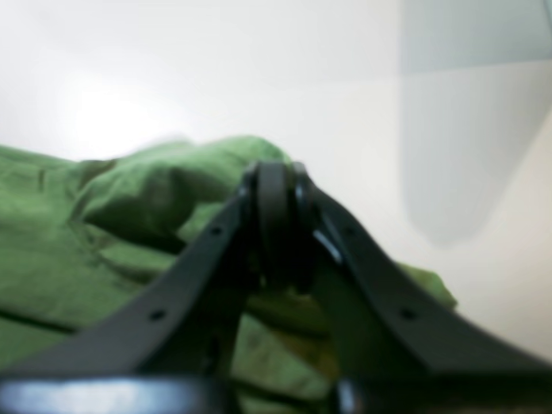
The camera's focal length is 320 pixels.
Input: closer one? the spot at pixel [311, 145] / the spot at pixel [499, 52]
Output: The spot at pixel [311, 145], it seems.
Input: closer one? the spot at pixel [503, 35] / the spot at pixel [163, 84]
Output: The spot at pixel [163, 84], it seems.
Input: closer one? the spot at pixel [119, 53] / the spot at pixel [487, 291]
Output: The spot at pixel [487, 291], it seems.
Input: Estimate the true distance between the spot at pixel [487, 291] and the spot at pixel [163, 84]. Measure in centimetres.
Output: Somewhere around 28.6 cm.
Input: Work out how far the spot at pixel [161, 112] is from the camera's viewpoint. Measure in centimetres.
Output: Roughly 24.2 cm.
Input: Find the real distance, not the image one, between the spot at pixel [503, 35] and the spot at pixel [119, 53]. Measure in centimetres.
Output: I'd say 36.3 cm.
